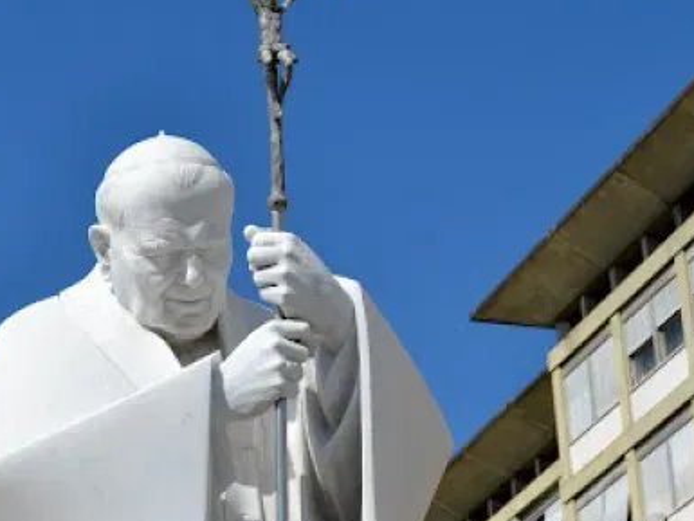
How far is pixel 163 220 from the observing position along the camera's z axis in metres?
12.7

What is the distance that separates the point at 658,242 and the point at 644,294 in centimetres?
96

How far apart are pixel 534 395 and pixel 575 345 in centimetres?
315

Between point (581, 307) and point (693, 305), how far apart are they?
6.27m

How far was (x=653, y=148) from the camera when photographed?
64933 mm

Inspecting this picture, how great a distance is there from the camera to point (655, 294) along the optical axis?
6697 centimetres

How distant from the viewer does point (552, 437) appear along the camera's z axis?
244ft

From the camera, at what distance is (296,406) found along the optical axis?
43.1 feet

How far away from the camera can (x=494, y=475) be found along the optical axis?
76.2 metres

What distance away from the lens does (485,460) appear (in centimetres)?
7589

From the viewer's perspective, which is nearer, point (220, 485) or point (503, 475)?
point (220, 485)

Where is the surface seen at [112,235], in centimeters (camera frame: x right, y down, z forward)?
(-76, -8, 1302)

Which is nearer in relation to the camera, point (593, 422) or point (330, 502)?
point (330, 502)

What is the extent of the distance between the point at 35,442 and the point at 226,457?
65 cm

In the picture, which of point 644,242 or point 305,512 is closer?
point 305,512

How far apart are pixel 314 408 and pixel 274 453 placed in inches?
8.0

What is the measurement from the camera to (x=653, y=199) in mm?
66664

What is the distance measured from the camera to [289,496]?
1280 cm

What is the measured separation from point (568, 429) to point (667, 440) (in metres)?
5.44

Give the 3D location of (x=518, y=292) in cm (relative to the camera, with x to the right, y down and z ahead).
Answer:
(302, 57, 7047)

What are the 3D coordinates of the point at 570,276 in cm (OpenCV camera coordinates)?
(392, 28, 7019)
